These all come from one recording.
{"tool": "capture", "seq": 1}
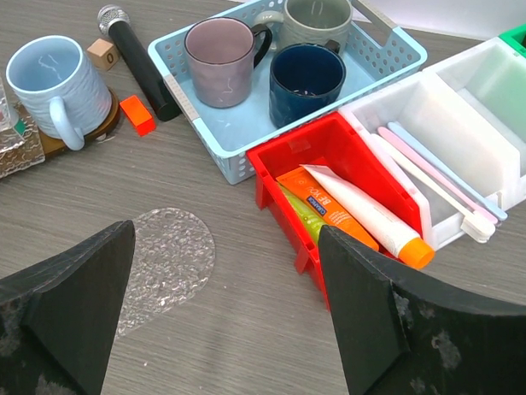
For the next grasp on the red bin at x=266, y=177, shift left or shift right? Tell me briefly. Confirmed: right.
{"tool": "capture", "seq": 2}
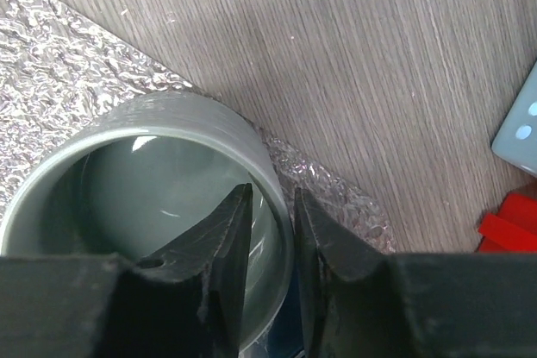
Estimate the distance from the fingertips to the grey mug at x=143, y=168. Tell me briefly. Estimated at 3.0in.
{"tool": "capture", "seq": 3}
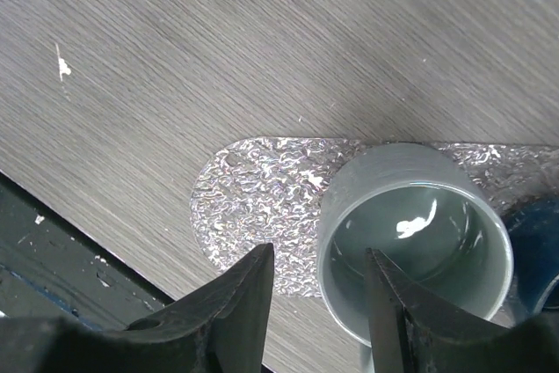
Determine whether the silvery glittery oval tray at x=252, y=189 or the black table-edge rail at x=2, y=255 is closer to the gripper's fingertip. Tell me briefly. Looks like the silvery glittery oval tray.
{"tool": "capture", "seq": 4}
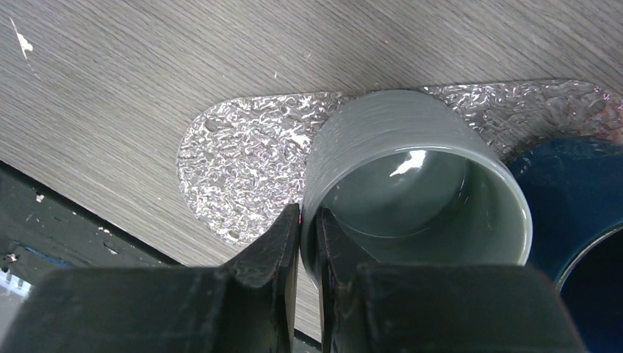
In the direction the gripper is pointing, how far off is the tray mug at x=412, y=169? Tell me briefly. Close to 1.7in.
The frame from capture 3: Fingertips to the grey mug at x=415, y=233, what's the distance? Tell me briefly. The grey mug at x=415, y=233 is 4.9in away.
